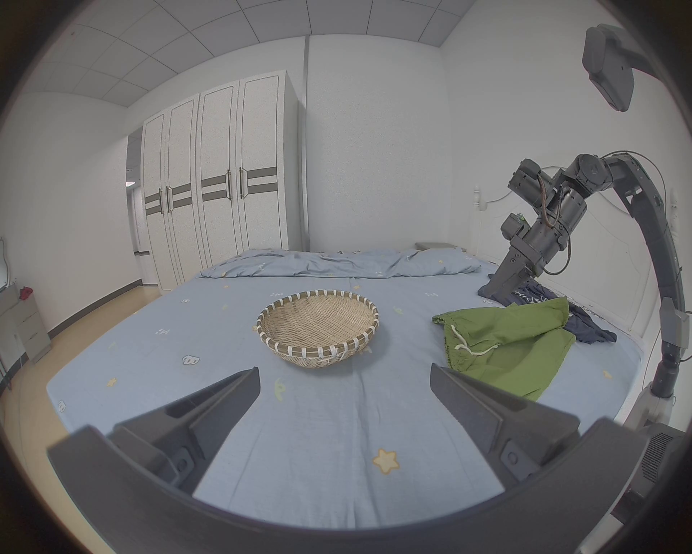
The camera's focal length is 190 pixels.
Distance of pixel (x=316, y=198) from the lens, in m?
That's 1.788 m.
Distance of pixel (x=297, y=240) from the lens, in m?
That's 1.680 m.
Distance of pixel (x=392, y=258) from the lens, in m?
That's 1.015 m.
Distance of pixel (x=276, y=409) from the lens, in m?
That's 0.264 m.
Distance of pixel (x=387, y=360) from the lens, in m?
That's 0.383 m.
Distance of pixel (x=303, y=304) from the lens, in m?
That's 0.540 m.
